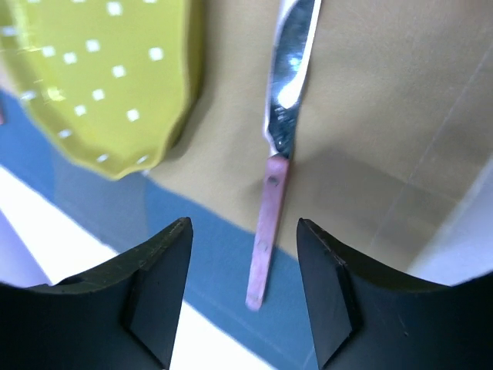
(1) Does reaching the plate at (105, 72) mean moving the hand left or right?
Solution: I'd say left.
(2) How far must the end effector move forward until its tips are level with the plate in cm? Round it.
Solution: 10 centimeters from the fingertips.
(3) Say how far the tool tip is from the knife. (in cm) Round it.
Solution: I'd put it at 10 centimeters.
